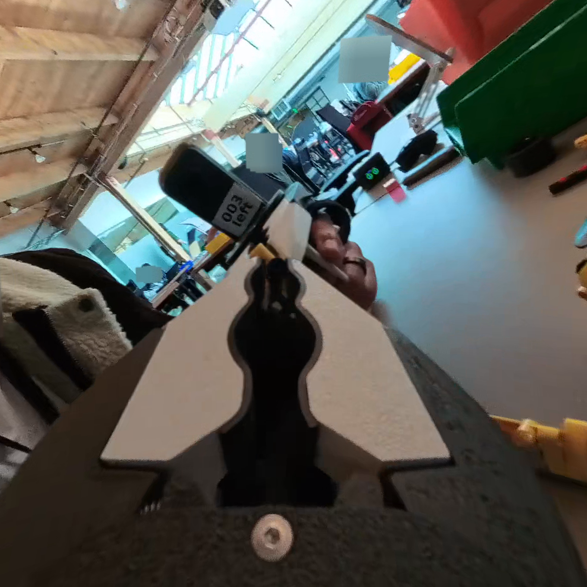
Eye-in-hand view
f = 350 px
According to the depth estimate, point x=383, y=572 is 2 in from the camera.
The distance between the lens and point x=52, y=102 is 173 in.
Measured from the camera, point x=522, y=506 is 2 in away.
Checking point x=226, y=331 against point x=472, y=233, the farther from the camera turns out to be point x=472, y=233.
